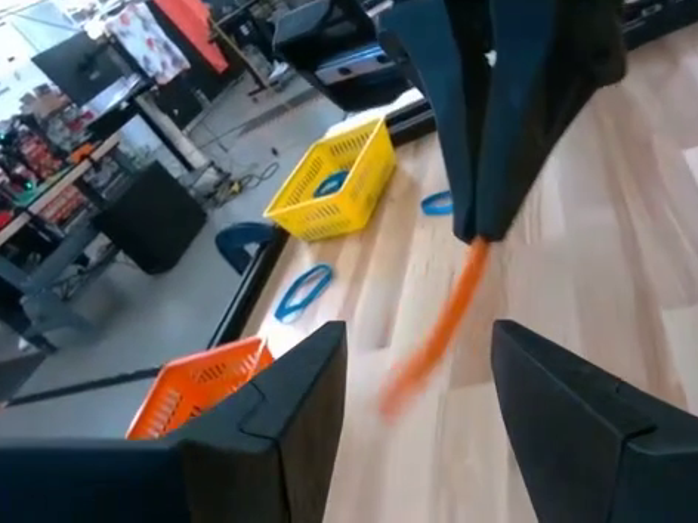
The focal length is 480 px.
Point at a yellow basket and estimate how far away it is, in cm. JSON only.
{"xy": [330, 214], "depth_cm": 49.7}
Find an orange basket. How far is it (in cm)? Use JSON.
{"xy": [206, 375], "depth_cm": 38.6}
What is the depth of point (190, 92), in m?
5.470
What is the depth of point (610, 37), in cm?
14.4
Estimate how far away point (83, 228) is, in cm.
328.0
